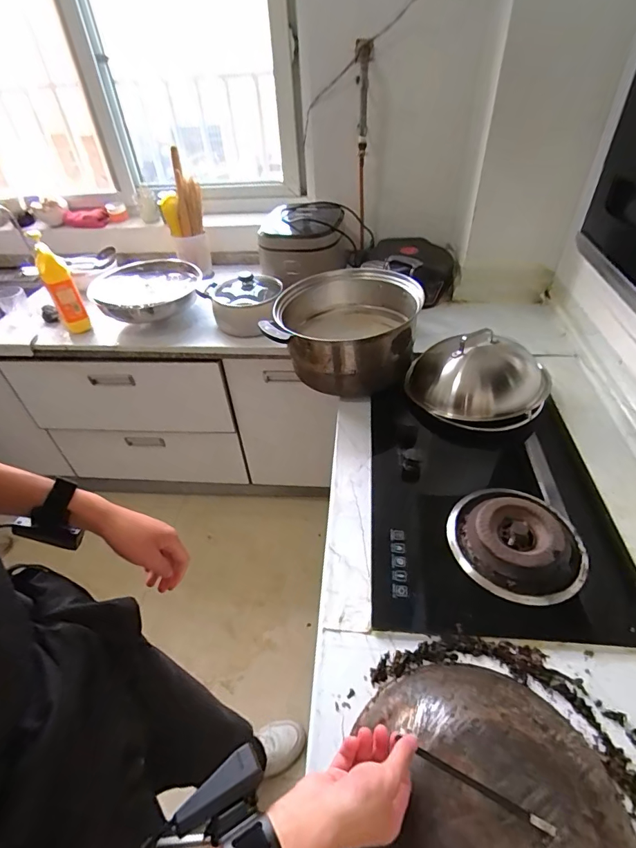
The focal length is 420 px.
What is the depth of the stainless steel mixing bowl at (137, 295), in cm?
136.4
